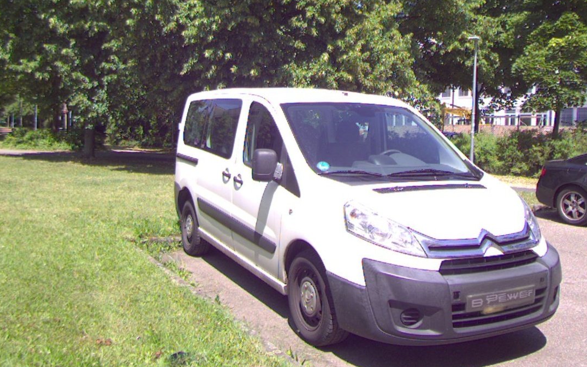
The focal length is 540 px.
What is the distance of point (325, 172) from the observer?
12.9ft

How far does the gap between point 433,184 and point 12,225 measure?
15.9 ft

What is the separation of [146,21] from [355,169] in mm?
11265

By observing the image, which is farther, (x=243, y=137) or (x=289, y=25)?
(x=289, y=25)

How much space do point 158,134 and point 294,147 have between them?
102 feet

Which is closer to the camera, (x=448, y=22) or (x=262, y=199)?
(x=262, y=199)

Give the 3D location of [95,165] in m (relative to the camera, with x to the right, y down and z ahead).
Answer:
(-6.10, -0.54, 16.43)

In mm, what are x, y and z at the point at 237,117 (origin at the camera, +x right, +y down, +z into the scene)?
(-539, -607, 5057)

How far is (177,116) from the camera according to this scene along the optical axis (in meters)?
7.00

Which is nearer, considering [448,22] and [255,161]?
[255,161]

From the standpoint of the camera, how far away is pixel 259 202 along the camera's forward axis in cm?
443

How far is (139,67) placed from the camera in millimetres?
15292

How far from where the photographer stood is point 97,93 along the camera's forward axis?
17.2 meters

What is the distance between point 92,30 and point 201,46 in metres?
6.13

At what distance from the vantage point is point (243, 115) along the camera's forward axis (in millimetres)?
5042

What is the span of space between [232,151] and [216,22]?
8.09 m

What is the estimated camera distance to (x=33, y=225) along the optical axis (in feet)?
20.7

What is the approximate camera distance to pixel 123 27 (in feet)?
49.6

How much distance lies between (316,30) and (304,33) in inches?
40.2

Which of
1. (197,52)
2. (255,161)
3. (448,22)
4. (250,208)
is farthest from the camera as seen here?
(448,22)

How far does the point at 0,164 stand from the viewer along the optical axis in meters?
15.5

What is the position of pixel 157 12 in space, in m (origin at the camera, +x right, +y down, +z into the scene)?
(-3.34, -4.02, 12.79)

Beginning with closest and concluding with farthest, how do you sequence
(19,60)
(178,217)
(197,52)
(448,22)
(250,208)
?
(250,208) → (178,217) → (197,52) → (19,60) → (448,22)
